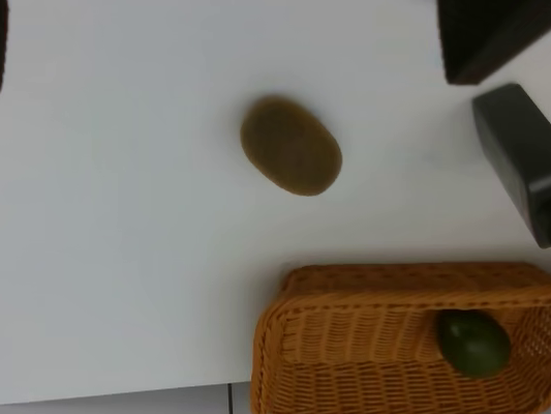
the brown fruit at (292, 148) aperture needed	54 millimetres.
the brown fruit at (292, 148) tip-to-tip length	81 millimetres.
